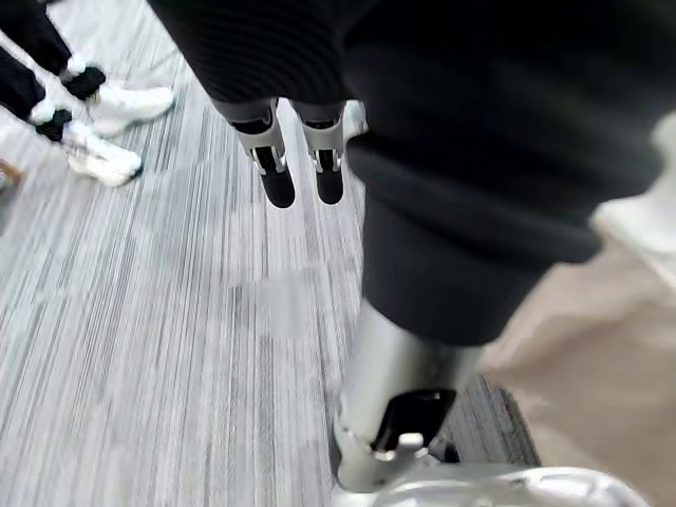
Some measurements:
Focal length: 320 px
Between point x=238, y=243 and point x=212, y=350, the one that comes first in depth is point x=212, y=350.
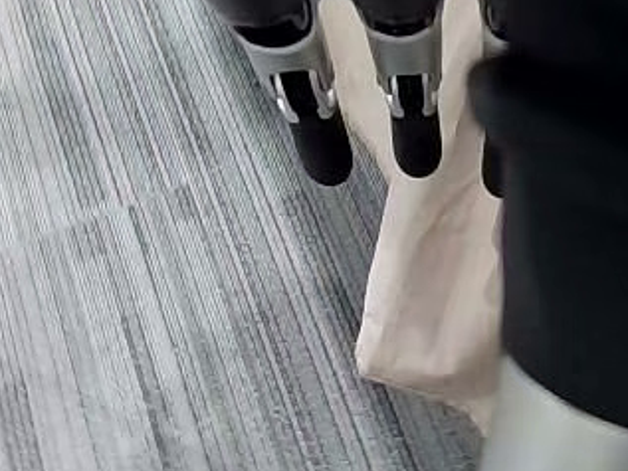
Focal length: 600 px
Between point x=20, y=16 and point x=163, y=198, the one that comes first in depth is point x=163, y=198.
